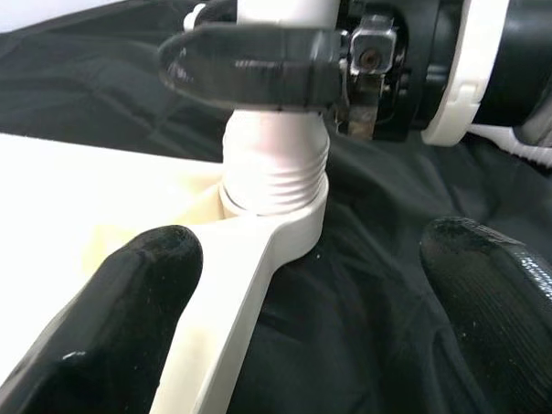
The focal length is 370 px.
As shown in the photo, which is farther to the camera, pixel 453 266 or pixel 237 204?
pixel 237 204

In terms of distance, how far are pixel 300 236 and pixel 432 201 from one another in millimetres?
100

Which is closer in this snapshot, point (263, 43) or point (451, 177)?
point (263, 43)

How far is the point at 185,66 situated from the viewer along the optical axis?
0.108 m

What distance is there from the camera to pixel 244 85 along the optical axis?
0.103 metres

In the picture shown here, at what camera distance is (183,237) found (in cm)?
9.2

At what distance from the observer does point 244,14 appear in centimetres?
12.5

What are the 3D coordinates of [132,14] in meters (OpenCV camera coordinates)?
(-0.185, -0.249, 0.483)

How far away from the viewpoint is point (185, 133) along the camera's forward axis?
0.982ft

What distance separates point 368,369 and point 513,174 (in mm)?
185

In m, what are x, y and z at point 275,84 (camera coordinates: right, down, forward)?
(0.000, -0.034, 0.104)

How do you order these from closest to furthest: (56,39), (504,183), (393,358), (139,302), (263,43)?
(139,302) < (263,43) < (393,358) < (504,183) < (56,39)

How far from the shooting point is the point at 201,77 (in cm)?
10.7

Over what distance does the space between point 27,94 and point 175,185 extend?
0.220 m

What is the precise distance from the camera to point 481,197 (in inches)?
9.74

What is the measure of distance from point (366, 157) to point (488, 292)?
0.211 metres

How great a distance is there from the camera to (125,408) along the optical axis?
0.064 meters

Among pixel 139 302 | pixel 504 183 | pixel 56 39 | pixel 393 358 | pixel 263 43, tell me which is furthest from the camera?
pixel 56 39

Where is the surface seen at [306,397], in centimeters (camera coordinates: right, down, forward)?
(1.4, 8.5, 16.5)

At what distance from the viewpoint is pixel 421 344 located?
0.582 feet

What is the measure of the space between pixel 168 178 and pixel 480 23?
180 millimetres

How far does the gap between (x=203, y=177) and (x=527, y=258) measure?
7.33 inches

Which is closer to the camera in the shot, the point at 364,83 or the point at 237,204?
the point at 364,83
